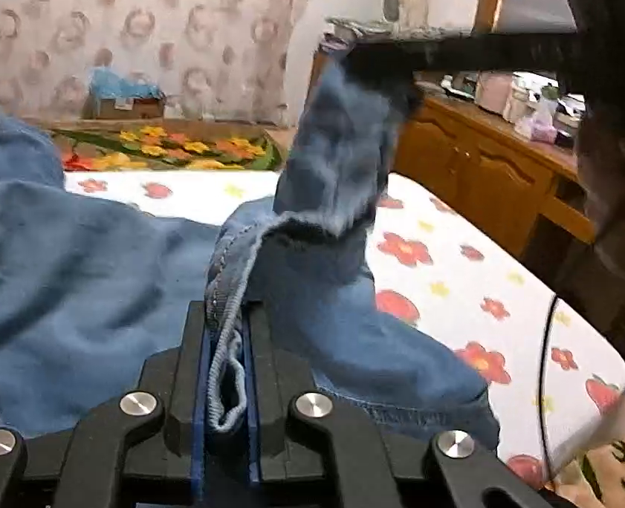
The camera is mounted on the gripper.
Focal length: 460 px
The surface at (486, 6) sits 192 centimeters from the camera.
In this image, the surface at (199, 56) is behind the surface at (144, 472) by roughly 191 centimeters.
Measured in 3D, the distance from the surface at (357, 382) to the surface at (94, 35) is 203 centimeters.
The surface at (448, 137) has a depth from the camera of 168 centimeters.
